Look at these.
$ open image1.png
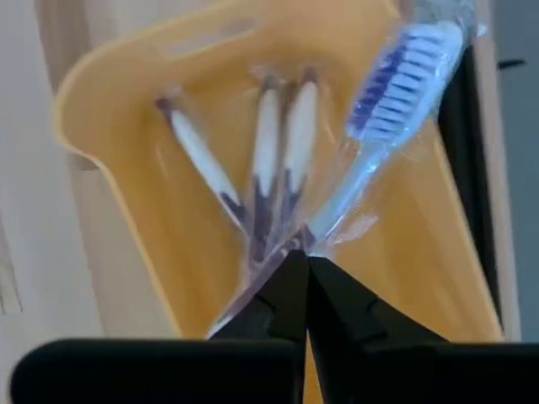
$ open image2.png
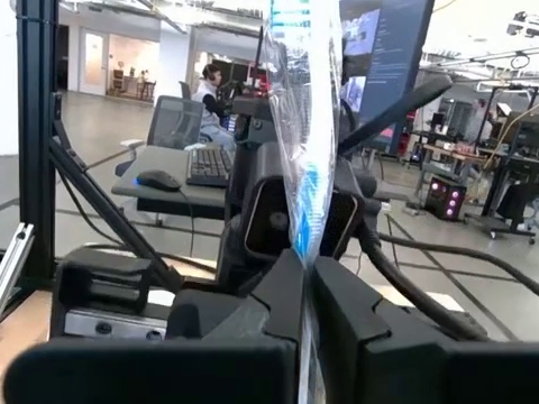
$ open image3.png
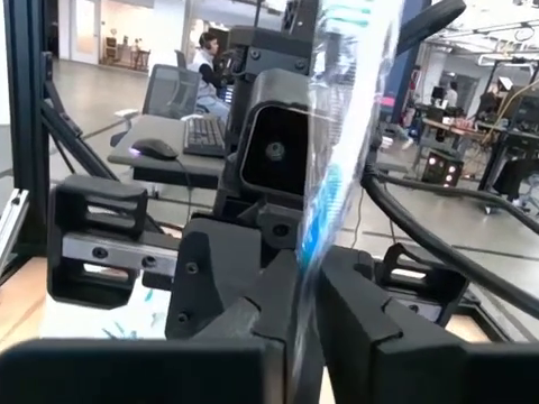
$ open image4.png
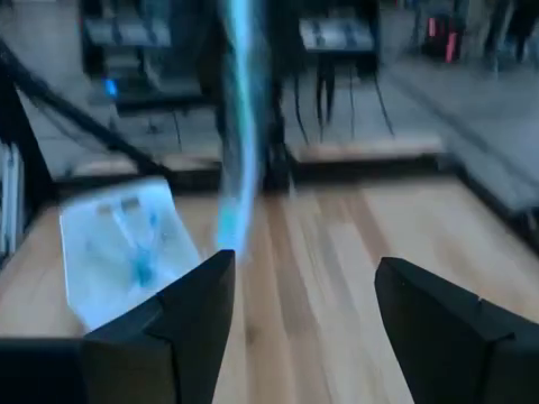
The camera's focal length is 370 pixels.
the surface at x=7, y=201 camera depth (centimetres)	53.6
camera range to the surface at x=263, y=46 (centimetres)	18.8
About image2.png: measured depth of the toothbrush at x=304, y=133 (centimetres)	10.8
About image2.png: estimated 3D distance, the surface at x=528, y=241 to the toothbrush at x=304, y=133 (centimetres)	513.9
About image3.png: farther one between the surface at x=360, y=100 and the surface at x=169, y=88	surface at x=169, y=88
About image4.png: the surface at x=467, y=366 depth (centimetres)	6.4
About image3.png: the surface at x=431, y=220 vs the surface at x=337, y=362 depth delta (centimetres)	359.6
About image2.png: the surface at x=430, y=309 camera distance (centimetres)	16.0
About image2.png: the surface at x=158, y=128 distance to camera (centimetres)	311.7
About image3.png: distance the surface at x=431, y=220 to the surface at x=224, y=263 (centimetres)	392.0
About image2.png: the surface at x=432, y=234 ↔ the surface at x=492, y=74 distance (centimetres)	238.0
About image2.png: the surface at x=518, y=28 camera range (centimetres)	441.8
